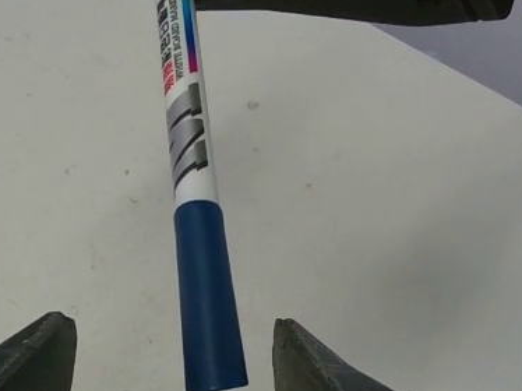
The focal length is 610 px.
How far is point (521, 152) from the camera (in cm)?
51.0
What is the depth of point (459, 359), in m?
0.398
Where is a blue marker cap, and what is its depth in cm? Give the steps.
Position in the image: (212, 344)
Edges: (202, 202), (217, 390)
Apparent size = √((217 − 202)² + (390 − 202)²) = 189 px
Actual size ≈ 4.1 cm
Depth = focal length × actual size ÷ apparent size = 610 × 4.1 ÷ 189 = 13.2 cm
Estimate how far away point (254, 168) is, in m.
0.481
